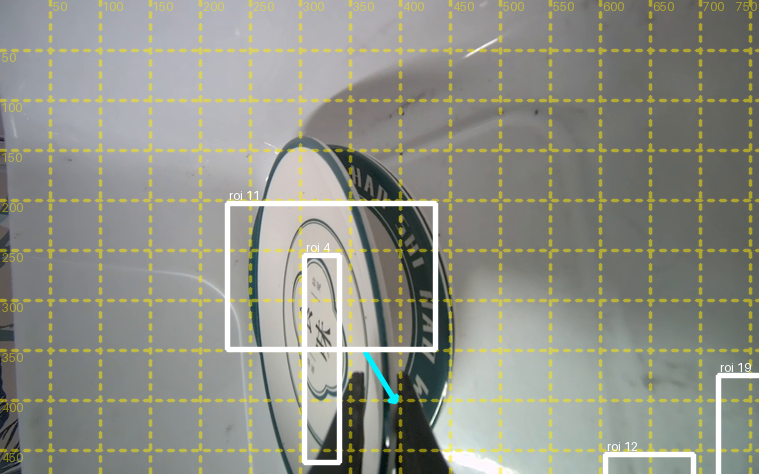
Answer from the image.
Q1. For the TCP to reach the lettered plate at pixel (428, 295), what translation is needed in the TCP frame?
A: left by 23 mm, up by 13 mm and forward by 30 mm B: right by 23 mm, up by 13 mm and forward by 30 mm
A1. B: right by 23 mm, up by 13 mm and forward by 30 mm

